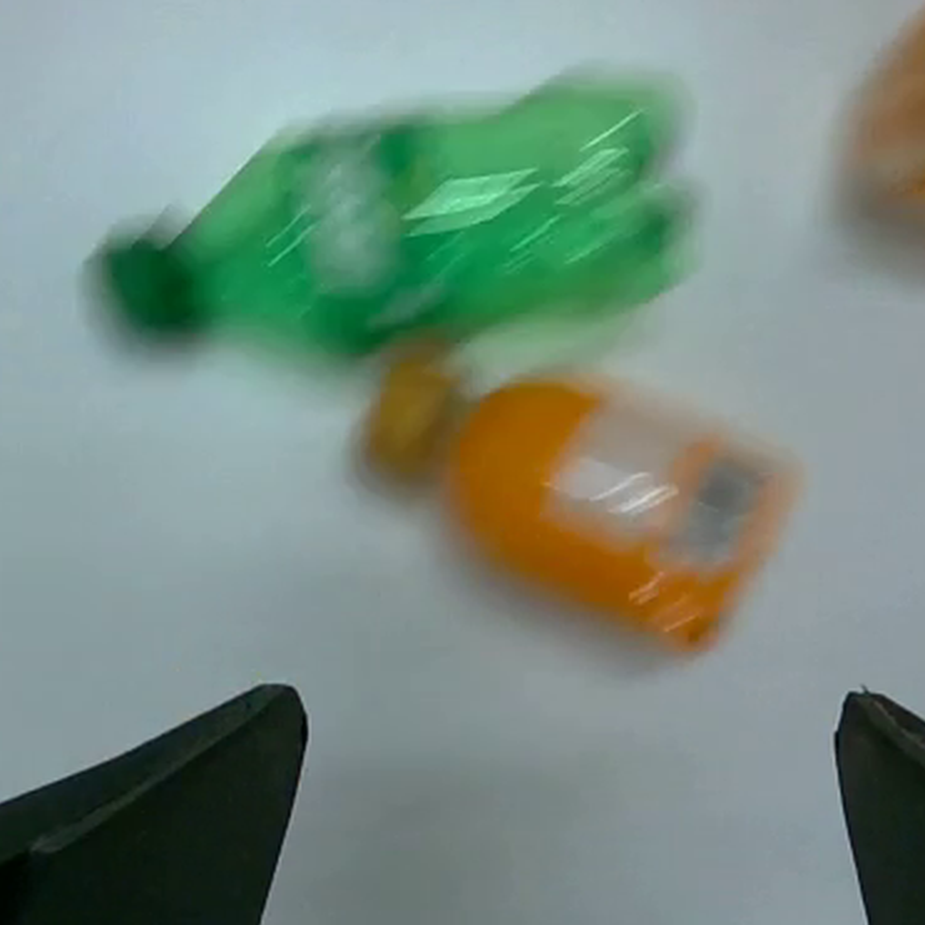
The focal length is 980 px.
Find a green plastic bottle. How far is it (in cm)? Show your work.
Location: (366, 232)
Edges: (105, 277), (664, 181)
Size in pixels = sqrt((664 - 105)**2 + (277 - 181)**2) = 567 px
Physical size ~ 16.9 cm
Distance = focal length * physical size / size in pixels = 980 * 16.9 / 567 = 29.2 cm
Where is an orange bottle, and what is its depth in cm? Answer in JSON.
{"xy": [615, 503], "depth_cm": 26.8}
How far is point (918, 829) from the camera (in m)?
0.11
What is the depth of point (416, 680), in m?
0.33
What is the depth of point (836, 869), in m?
0.37
